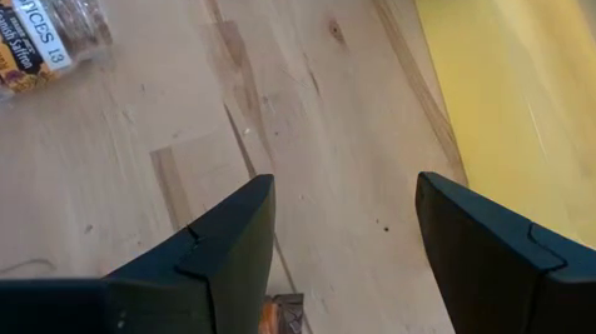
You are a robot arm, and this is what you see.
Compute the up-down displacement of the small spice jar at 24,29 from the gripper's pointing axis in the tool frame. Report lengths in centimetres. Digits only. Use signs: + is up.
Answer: +3.5
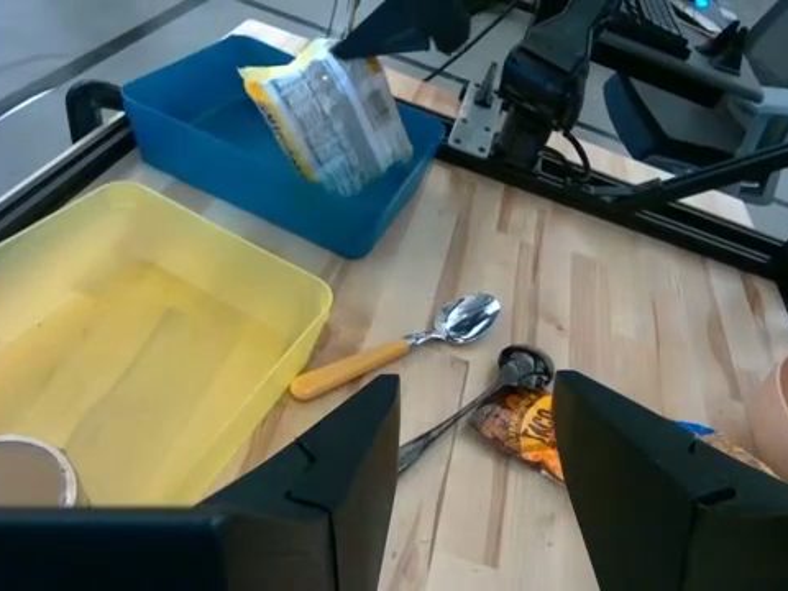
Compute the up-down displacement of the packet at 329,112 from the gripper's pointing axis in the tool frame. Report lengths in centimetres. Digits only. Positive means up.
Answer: +5.2
